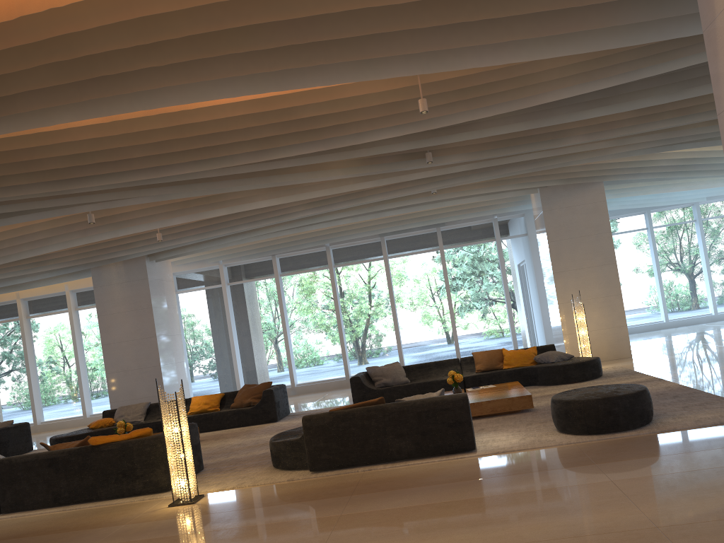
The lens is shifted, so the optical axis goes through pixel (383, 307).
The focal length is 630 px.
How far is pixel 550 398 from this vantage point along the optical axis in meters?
8.64

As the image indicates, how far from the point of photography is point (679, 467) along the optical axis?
181 inches

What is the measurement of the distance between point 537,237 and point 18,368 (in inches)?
537

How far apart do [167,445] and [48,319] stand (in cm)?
1258

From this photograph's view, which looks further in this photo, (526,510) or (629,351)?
(629,351)

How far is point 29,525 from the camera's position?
5.95m

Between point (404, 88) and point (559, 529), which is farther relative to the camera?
point (404, 88)

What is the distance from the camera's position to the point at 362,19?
499cm

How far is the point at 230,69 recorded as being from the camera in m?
5.18

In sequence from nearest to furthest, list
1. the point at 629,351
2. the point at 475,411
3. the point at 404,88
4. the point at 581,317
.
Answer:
1. the point at 404,88
2. the point at 475,411
3. the point at 581,317
4. the point at 629,351

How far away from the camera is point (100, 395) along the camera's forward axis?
53.3 feet

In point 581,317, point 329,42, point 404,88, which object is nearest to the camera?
point 329,42

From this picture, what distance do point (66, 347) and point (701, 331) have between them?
16.2m

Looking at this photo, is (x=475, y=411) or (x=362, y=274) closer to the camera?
(x=475, y=411)

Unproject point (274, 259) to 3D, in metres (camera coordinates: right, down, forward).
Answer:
(-2.71, -1.19, 15.58)

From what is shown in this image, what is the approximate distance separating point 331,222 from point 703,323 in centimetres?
1192

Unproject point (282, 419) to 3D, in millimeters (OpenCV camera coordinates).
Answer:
(-1763, 1948, 10915)

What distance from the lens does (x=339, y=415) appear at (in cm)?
619

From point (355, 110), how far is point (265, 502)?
4258mm

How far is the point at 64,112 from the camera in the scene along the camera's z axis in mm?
5397

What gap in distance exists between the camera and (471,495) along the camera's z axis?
471 cm

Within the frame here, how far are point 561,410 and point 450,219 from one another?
8800mm

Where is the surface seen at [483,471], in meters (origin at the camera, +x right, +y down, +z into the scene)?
(0.85, 1.40, 5.33)
